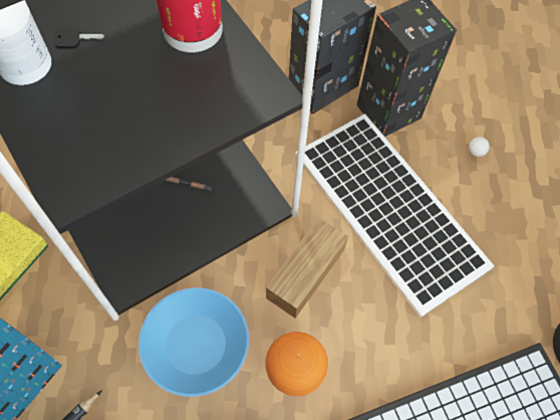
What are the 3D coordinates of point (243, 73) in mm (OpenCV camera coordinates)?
(-39, -145, 665)

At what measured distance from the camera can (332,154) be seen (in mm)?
925

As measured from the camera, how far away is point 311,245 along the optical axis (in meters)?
0.828

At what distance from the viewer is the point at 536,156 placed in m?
0.952

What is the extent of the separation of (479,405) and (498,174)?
1.151 feet

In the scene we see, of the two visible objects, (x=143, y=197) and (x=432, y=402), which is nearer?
(x=432, y=402)

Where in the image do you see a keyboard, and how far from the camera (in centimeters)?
(474, 416), 76.2 centimeters

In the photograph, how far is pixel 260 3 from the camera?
107.6 cm

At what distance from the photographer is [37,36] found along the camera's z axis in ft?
2.048

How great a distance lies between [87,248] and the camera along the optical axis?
0.856m

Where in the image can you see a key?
[72, 37]

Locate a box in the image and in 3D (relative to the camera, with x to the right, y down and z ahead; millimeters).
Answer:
(333, 43), at (73, -227, 850)

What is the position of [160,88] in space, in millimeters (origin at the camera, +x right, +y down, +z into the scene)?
(-126, -127, 653)

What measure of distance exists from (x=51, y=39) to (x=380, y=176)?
481 mm

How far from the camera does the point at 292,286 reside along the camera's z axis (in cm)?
80.2

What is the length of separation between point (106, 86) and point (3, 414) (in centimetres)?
40.1

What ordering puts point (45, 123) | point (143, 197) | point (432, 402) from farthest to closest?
1. point (143, 197)
2. point (432, 402)
3. point (45, 123)

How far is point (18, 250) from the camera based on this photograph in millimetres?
831

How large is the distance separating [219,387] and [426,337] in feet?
0.919
